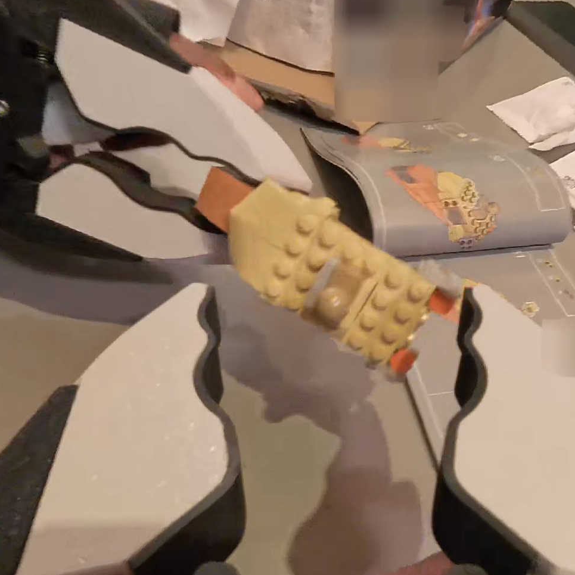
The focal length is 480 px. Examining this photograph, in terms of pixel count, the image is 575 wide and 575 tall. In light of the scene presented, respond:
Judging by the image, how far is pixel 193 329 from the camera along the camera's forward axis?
0.106 metres

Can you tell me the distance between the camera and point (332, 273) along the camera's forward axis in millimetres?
148

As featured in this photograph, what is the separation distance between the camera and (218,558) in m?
0.073

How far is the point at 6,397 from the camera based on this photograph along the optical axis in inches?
8.58

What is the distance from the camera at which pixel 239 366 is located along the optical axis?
23.1 centimetres

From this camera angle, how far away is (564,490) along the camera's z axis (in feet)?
0.213

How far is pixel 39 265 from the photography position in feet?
0.884

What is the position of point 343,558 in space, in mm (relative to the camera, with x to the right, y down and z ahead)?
(22, 105, 175)

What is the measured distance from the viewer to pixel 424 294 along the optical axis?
13.8 cm

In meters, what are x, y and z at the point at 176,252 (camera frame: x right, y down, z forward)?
(-0.041, -0.012, 0.194)

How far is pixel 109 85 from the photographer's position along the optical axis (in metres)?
0.171

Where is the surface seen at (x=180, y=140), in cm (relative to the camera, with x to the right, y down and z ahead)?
(-3.5, -4.9, 17.5)
